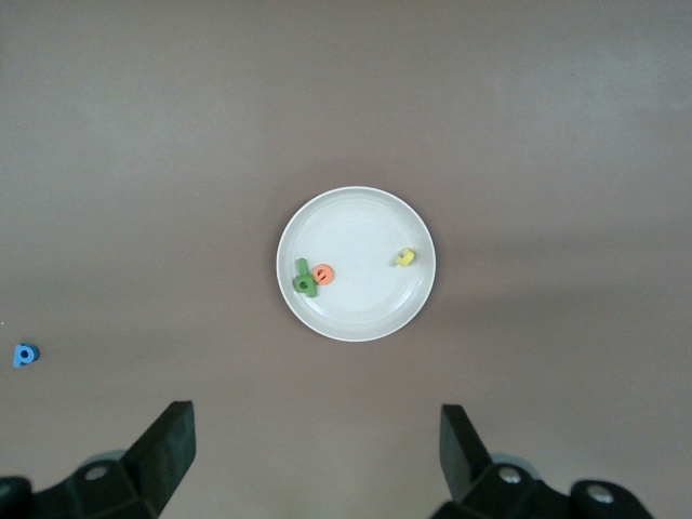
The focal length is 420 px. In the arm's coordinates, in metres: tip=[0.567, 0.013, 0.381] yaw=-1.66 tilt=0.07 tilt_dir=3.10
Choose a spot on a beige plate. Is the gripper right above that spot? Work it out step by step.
Beige plate: at (357, 313)
Spot straight below the gripper: (336, 252)
Gap right in the image ≈ 0.026 m
Gap up in the image ≈ -0.082 m
Image right, in the arm's axes = (cos(yaw), sin(yaw)) = (cos(-1.66), sin(-1.66)) = (-0.089, -0.996)
Image up, in the arm's axes = (-sin(yaw), cos(yaw)) = (0.996, -0.089)
Move = gap right * image right + gap up * image up = 0.026 * (-0.089, -0.996) + (-0.082) * (0.996, -0.089) = (-0.084, -0.019) m
New position = tip + move = (0.567, 0.013) + (-0.084, -0.019) = (0.483, -0.006) m
Distance to move = sqrt((-0.084)^2 + (-0.019)^2) = 0.086 m
Lined up (within 0.02 m)? 0.086 >= 0.02, so no
